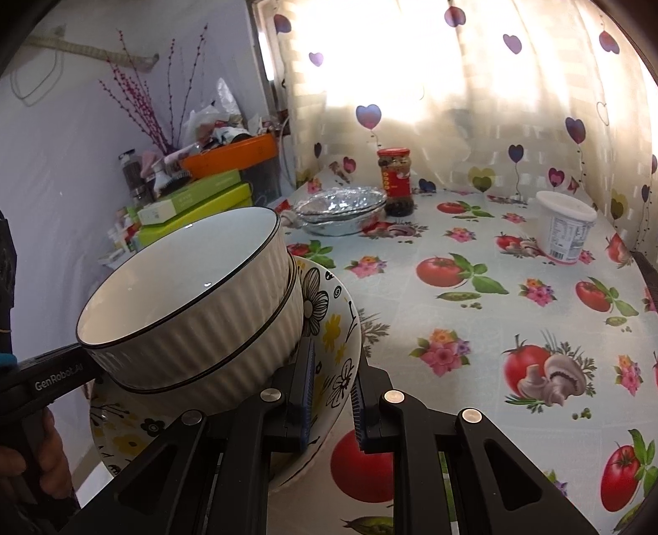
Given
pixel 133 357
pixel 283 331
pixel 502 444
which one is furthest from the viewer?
pixel 283 331

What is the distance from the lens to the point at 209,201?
53.2 cm

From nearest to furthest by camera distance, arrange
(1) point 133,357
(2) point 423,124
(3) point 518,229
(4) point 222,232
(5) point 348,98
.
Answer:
1. (1) point 133,357
2. (4) point 222,232
3. (3) point 518,229
4. (2) point 423,124
5. (5) point 348,98

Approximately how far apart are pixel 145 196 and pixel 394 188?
96.2 cm

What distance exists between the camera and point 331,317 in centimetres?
12.3

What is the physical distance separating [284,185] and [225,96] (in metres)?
0.371

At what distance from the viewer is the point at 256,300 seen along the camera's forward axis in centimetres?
8.7

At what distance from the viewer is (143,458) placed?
0.040 meters

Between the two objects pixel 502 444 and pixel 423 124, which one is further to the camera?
pixel 423 124

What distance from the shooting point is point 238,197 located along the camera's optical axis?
23.47 inches

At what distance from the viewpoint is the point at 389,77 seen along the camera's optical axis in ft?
1.556

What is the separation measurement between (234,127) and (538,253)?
2.632ft

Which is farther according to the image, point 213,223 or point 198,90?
point 198,90

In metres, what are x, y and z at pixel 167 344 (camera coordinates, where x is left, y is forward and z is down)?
(0.053, 0.069, 0.025)

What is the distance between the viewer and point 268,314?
0.306ft

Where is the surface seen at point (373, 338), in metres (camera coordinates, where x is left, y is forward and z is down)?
(-0.046, 0.255, 0.073)

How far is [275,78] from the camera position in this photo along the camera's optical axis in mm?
639

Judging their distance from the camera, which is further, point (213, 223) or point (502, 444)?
point (213, 223)

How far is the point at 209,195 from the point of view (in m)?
0.532

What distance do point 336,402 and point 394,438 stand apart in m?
0.027

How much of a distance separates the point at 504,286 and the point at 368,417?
0.301m

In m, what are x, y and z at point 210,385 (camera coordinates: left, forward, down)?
(0.045, 0.082, 0.044)

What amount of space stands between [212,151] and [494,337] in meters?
0.729
